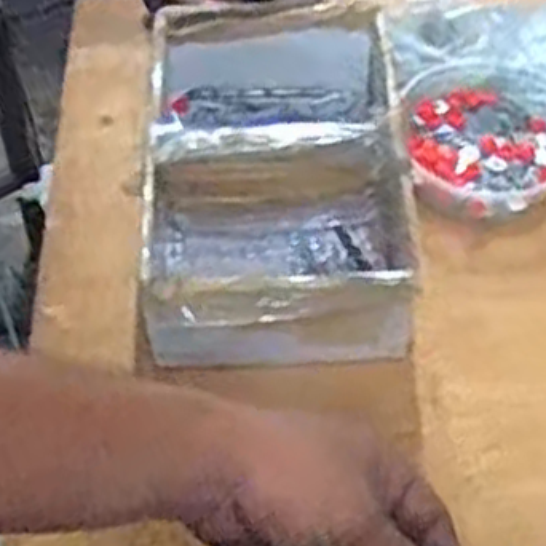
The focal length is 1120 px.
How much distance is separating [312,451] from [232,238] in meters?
0.231

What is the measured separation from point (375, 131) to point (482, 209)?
10.7 centimetres

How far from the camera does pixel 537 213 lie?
0.698 m

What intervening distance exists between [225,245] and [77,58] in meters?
0.199

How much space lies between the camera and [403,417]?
624 millimetres

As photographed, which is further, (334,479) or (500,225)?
(500,225)

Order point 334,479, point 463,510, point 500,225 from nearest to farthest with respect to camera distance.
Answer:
point 334,479
point 463,510
point 500,225

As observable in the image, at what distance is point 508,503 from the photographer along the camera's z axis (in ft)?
1.965

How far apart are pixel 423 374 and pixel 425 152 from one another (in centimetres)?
15.2

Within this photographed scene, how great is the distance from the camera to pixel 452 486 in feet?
1.973

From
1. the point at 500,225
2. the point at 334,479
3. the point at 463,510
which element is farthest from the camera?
the point at 500,225

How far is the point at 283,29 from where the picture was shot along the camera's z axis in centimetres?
71.4

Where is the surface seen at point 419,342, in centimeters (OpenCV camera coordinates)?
(8.4, 3.9, 64.7)

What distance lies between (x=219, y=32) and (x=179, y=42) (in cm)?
2.6

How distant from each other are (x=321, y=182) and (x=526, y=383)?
16.2 centimetres

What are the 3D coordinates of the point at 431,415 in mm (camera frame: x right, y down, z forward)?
(88, 78, 626)

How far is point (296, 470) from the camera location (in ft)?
1.546

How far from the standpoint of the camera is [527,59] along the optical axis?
2.451 feet

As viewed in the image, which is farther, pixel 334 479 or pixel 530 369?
pixel 530 369

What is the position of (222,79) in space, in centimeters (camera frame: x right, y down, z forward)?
(-3.3, -12.9, 74.0)

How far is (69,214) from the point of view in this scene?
706mm

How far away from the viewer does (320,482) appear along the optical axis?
476 millimetres
